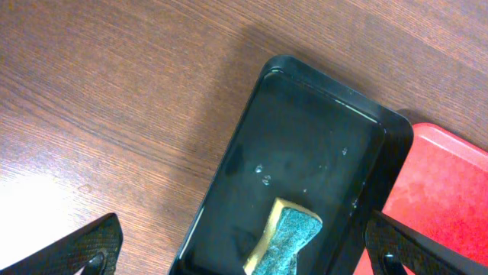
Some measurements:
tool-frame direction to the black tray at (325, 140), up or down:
Down.
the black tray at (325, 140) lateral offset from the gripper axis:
Right: 3.9 inches.
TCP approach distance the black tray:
7.7 inches.
